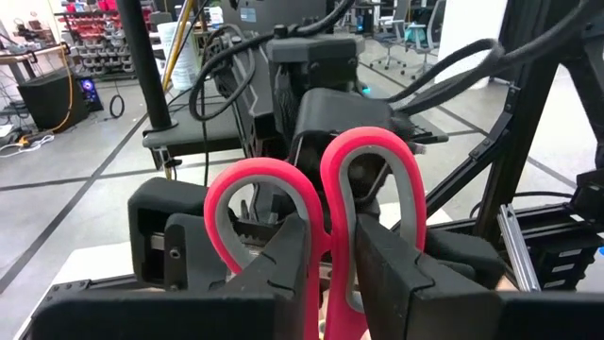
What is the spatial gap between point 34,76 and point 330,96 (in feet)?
16.648

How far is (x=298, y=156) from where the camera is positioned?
14.5 cm

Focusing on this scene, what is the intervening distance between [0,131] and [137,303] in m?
4.667

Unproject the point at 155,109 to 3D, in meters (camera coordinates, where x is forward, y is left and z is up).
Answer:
(0.727, 0.358, 0.152)

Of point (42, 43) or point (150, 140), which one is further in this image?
point (42, 43)

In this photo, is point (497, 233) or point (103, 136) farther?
point (103, 136)

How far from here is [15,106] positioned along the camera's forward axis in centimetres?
370.0

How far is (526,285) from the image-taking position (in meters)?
0.463

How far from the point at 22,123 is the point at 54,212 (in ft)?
7.268

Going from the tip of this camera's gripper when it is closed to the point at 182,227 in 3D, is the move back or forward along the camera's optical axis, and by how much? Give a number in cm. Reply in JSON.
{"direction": "forward", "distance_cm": 2.2}

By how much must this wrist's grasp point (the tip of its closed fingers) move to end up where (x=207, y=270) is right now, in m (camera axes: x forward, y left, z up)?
(0.023, 0.053, -0.024)

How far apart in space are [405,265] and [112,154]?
355.6cm

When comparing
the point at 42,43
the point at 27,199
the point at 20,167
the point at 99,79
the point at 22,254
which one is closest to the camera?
the point at 22,254

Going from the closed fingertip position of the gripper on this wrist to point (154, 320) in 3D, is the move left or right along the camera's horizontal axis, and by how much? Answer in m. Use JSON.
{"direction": "left", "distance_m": 0.028}

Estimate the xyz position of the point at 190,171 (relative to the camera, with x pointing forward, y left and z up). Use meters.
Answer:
(2.595, 0.975, 0.012)

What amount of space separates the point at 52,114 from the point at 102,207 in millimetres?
2174

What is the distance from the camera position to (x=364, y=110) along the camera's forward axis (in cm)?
14.1

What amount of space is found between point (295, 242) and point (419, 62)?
5.581m

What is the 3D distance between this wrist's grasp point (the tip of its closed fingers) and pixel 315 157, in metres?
0.043

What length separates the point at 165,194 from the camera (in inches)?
5.57

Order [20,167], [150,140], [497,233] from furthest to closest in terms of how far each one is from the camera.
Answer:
[20,167]
[150,140]
[497,233]

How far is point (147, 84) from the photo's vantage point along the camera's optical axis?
2.284 ft

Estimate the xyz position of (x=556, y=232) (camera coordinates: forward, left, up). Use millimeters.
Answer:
(547, -455, -108)

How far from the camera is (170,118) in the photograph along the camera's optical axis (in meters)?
0.762

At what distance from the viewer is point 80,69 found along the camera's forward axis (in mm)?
4453

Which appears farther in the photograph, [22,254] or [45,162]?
[45,162]

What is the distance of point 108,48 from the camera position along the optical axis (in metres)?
4.849
